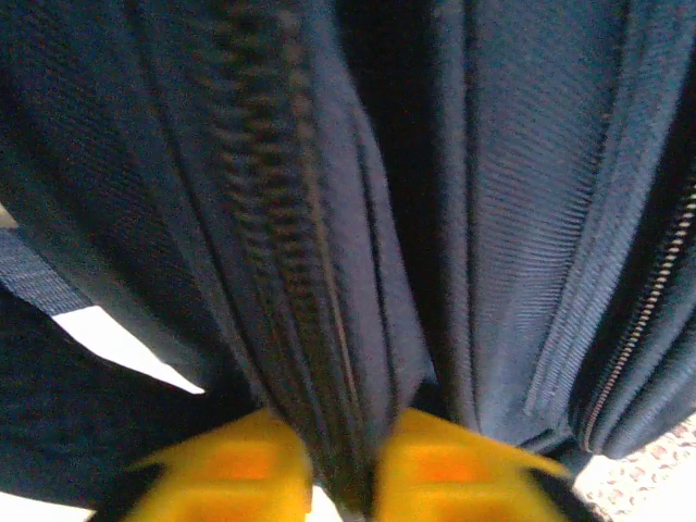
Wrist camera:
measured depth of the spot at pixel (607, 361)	10.1 cm
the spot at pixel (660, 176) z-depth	8.0 cm
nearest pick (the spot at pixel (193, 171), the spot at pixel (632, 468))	the spot at pixel (193, 171)
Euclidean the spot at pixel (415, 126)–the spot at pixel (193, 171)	3.2 cm
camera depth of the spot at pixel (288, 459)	6.7 cm
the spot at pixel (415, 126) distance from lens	6.2 cm
